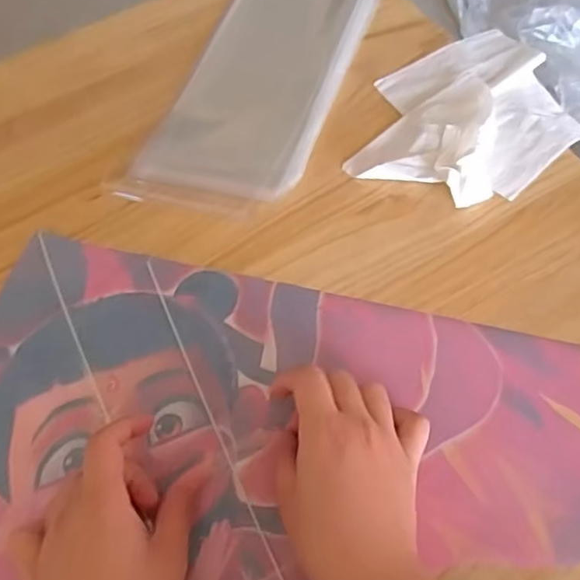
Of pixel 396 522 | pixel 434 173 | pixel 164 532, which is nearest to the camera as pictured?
pixel 396 522

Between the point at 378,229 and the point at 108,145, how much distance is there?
0.28 meters

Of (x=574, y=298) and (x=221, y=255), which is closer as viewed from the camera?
(x=574, y=298)

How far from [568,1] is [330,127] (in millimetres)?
891

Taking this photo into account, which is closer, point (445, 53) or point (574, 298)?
point (574, 298)

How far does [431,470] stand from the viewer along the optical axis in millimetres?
431

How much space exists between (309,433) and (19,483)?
221 millimetres

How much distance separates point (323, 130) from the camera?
22.49 inches

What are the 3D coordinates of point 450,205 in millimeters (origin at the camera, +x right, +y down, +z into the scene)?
(140, -73, 517)

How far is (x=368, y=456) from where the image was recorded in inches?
14.97

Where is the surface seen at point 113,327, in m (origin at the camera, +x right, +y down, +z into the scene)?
(-0.139, 0.028, 0.514)

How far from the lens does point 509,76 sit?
0.56m

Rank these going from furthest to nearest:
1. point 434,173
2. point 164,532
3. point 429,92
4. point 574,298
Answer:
point 429,92
point 434,173
point 574,298
point 164,532

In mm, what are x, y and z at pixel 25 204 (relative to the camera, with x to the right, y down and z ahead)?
(-237, -79, 579)

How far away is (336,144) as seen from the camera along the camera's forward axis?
563 mm

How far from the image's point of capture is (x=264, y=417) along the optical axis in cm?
46.0

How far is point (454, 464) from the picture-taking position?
43.0 centimetres

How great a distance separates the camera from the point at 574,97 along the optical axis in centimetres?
110.4

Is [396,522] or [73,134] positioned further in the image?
[73,134]

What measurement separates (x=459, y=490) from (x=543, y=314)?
14.8cm

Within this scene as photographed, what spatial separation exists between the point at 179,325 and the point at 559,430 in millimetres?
296

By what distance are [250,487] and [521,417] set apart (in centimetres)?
19.5

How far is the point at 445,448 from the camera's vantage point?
435 mm
